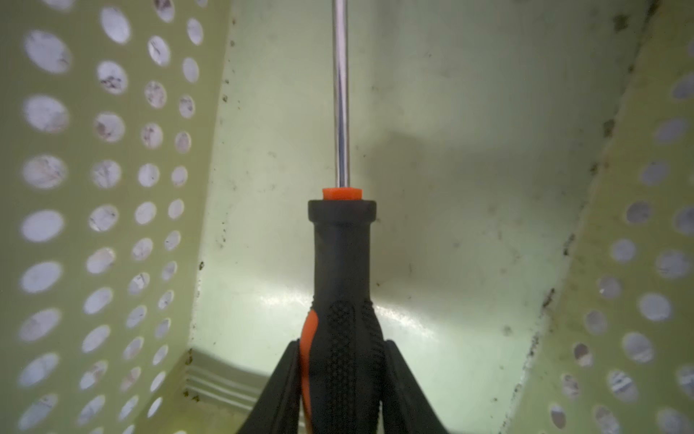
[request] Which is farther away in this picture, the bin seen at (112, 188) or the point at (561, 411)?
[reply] point at (561, 411)
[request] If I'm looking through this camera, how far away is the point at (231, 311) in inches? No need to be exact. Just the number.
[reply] 6
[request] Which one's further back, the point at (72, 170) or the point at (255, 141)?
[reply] point at (255, 141)
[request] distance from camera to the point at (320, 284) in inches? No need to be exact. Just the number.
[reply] 3
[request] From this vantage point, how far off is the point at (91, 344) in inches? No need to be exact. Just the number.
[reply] 4
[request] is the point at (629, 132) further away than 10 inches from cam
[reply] No.
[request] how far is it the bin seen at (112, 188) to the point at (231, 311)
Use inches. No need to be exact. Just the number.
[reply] 3
